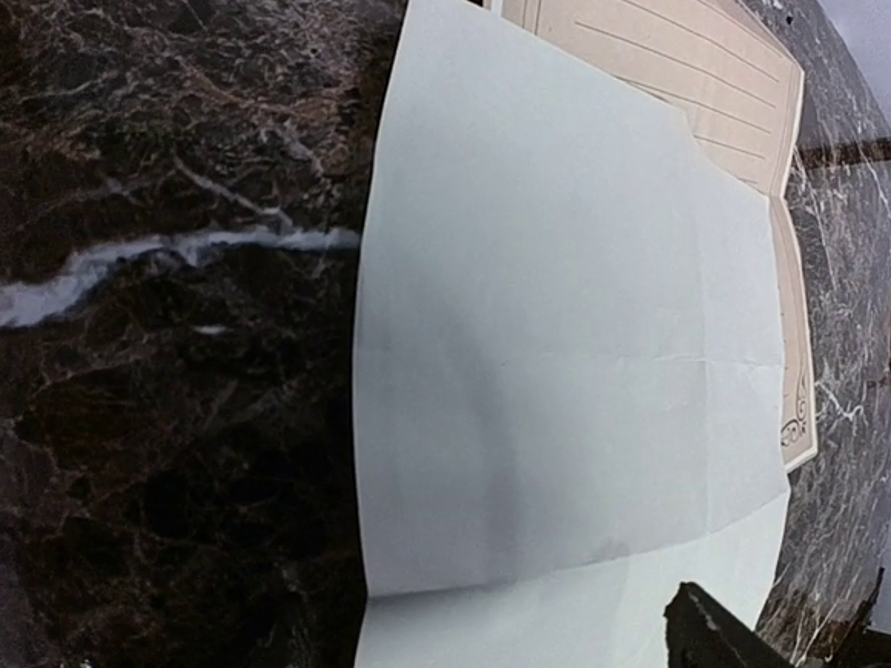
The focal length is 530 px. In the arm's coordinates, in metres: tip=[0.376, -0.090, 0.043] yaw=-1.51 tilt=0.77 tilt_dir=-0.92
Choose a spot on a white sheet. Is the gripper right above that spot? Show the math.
White sheet: pixel (569, 330)
Spot straight below the gripper: (413, 569)
Offset right in the picture ≈ 0.038 m
Offset up in the picture ≈ 0.055 m
Picture right, in the arm's axes = (cos(yaw), sin(yaw)) = (cos(-1.51), sin(-1.51)) = (0.061, -0.998)
Picture up, in the arm's axes = (-sin(yaw), cos(yaw)) = (0.998, 0.061)
Move = offset right × picture right + offset up × picture up = 0.038 × (0.061, -0.998) + 0.055 × (0.998, 0.061) = (0.057, -0.035) m
Target = tip + move = (0.376, -0.090) + (0.057, -0.035) = (0.433, -0.125) m
Distance to move = √(0.057² + (-0.035)²) = 0.067 m
Lined up (within 0.02 m)? 0.067 ≥ 0.02, so no
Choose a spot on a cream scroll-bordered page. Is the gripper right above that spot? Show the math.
Cream scroll-bordered page: pixel (664, 29)
Spot straight below the gripper: (413, 569)
Offset right in the picture ≈ 0.083 m
Offset up in the picture ≈ 0.153 m
Picture right, in the arm's axes = (cos(yaw), sin(yaw)) = (cos(-1.51), sin(-1.51)) = (0.061, -0.998)
Picture up, in the arm's axes = (-sin(yaw), cos(yaw)) = (0.998, 0.061)
Move = offset right × picture right + offset up × picture up = 0.083 × (0.061, -0.998) + 0.153 × (0.998, 0.061) = (0.158, -0.074) m
Target = tip + move = (0.376, -0.090) + (0.158, -0.074) = (0.534, -0.164) m
Distance to move = √(0.158² + (-0.074)²) = 0.174 m
Lined up (within 0.02 m)? 0.174 ≥ 0.02, so no
